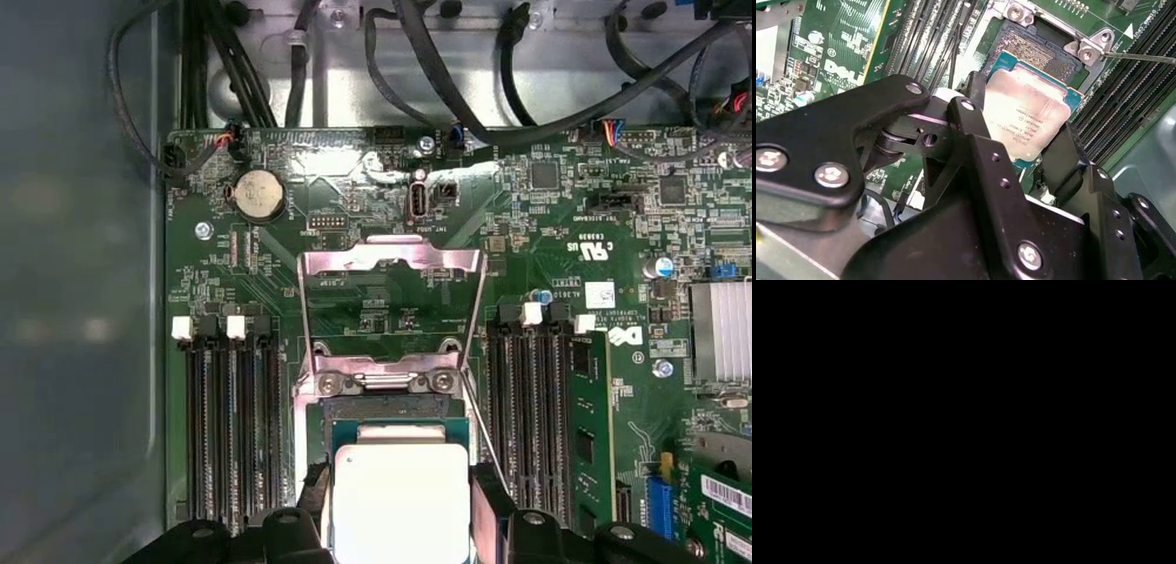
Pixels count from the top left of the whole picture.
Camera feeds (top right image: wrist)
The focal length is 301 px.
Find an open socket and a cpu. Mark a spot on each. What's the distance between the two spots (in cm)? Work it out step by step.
Open socket: pixel (1041, 47), depth ≈ 17.1 cm
Cpu: pixel (1029, 117), depth ≈ 14.5 cm
Gap across the image ≈ 4.2 cm
Depth gap = 17.1 − 14.5 = 2.6 cm
Straight-line distance = √(gap across the image² + depth gap²) = √(4.2² + 2.6²) = 4.9 cm
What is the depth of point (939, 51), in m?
0.176
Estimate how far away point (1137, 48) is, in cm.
16.9
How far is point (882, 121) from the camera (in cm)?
8.7
